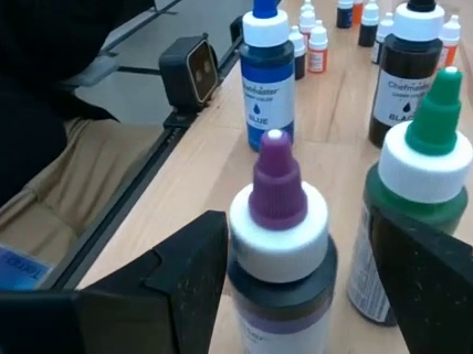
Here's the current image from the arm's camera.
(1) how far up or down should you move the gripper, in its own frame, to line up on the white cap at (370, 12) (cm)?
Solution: Go 6.6 centimetres up.
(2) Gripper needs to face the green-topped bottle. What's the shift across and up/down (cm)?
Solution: Shift it 3.6 centimetres to the right and 1.0 centimetres up.
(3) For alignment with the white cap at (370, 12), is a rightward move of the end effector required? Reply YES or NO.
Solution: YES
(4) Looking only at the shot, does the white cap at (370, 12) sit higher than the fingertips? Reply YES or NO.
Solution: YES.
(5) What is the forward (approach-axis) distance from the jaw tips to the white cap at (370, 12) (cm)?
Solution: I'd say 30.6 centimetres.
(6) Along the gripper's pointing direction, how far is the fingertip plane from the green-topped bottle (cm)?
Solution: Roughly 0.6 centimetres.
